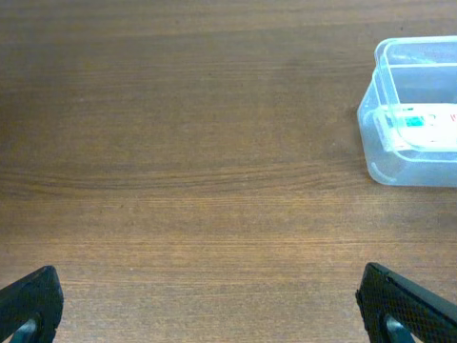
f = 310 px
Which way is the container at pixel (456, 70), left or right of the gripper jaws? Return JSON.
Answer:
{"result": "right"}
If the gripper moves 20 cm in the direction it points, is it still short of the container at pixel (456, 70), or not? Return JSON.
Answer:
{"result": true}
